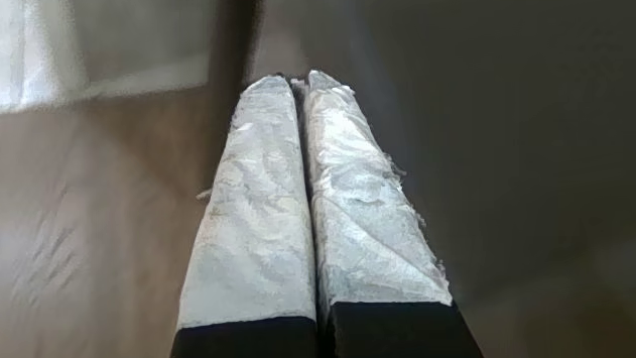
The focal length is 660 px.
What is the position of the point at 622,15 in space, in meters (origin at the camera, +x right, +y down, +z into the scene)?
(0.146, -0.080, 0.332)

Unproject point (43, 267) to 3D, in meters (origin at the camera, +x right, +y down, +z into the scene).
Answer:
(-0.351, 0.114, 0.811)

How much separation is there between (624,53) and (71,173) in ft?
2.417

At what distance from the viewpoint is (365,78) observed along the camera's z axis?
28.8cm

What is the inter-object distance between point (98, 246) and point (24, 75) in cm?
29.7

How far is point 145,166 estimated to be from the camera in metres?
0.899

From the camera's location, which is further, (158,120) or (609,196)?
(158,120)

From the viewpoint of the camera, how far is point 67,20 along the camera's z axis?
2.627ft

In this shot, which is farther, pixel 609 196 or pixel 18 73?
pixel 18 73

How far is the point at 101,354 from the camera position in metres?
0.783

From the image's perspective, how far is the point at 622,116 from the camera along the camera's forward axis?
0.970 ft

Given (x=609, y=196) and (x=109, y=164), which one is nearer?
(x=609, y=196)

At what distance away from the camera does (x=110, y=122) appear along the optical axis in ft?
3.016

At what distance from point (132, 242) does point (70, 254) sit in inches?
3.20

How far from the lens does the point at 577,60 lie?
1.017 ft

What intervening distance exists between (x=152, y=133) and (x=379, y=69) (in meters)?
0.686

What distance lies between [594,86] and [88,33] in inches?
33.53

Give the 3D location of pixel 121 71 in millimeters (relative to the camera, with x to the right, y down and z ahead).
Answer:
(-300, -164, 963)

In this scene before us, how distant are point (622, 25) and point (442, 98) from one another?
108 mm

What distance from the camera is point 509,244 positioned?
25.1 centimetres

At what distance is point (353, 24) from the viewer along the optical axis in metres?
0.302
